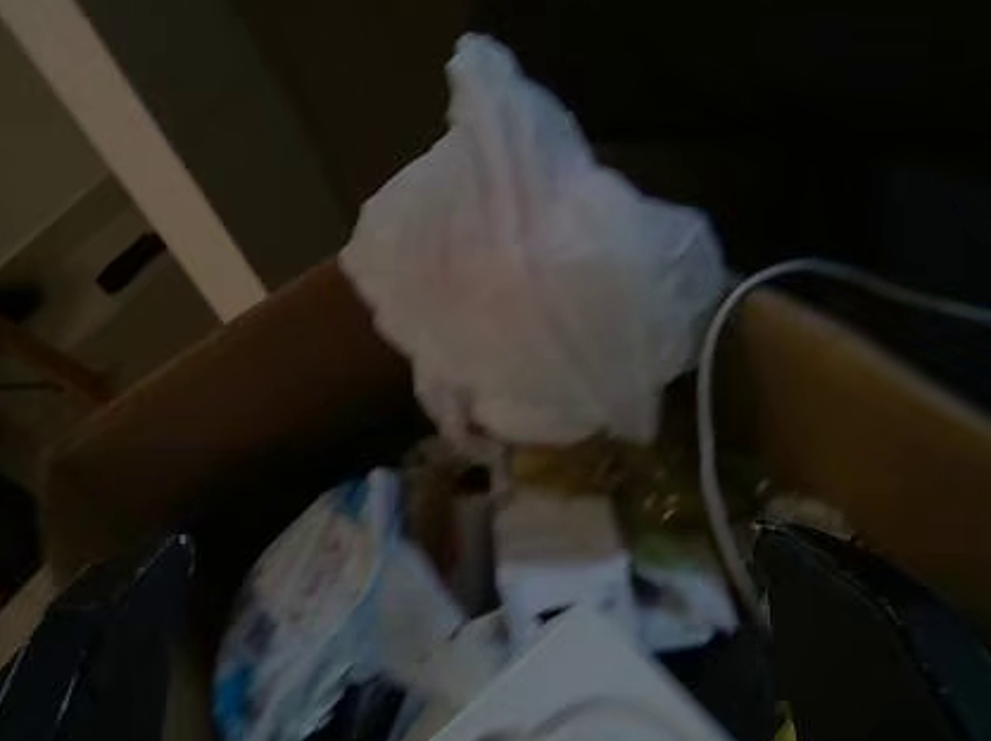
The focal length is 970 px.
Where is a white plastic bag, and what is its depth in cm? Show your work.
Pixel: (545, 293)
Edges: (398, 176), (660, 397)
Size in pixels = sqrt((660 - 398)^2 + (397 - 176)^2) = 343 px
True size ≈ 11.7 cm
Distance = focal length * true size / size in pixels = 970 * 11.7 / 343 = 33.1 cm
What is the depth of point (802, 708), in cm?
9.8
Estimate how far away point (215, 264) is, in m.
0.860
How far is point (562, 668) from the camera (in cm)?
28.8
